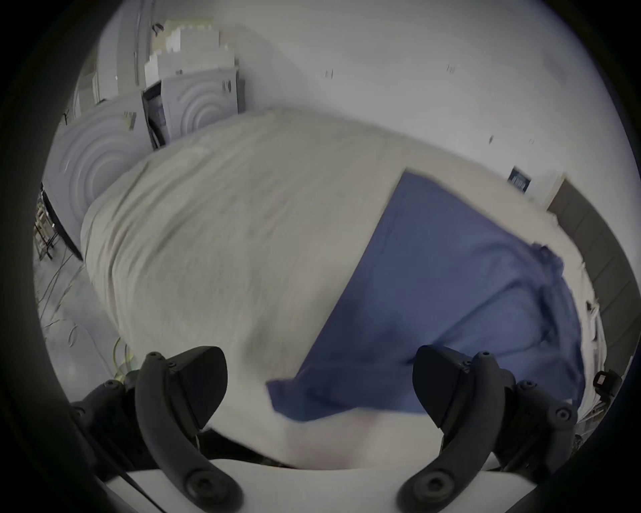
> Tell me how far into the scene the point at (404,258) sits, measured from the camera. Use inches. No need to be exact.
Approximately 9 in
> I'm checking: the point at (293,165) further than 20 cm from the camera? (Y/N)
Y
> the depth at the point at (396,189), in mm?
Approximately 330 mm
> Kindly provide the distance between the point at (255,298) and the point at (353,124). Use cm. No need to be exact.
Approximately 87 cm
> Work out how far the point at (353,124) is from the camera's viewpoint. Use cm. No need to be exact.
Approximately 72 cm
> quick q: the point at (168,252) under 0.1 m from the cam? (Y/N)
N
